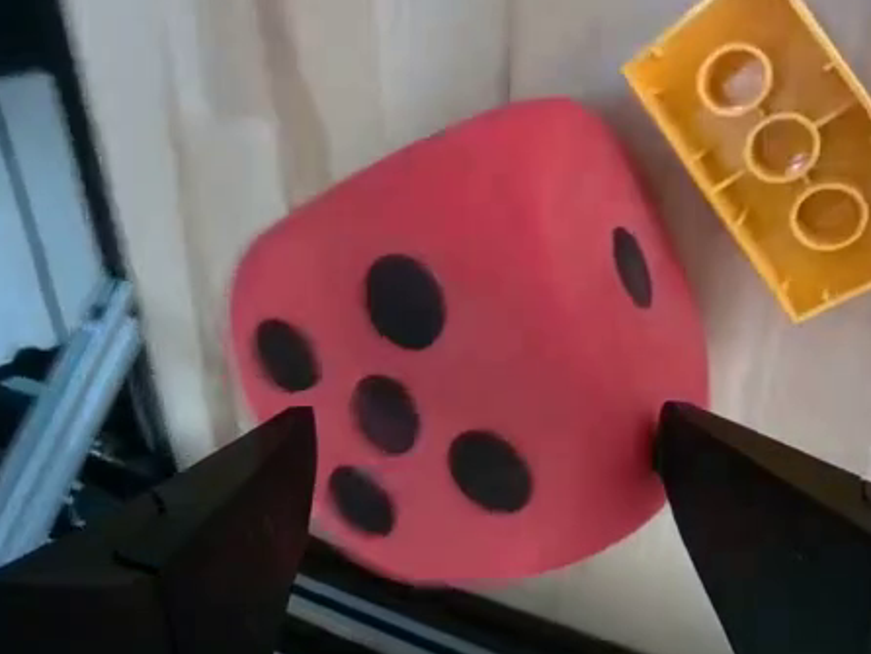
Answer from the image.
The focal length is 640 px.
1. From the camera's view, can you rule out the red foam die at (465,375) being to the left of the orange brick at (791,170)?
no
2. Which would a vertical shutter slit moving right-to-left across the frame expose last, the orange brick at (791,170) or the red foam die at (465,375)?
the red foam die
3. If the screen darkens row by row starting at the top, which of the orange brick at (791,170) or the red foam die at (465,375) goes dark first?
the orange brick
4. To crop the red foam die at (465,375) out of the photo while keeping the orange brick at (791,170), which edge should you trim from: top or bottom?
bottom
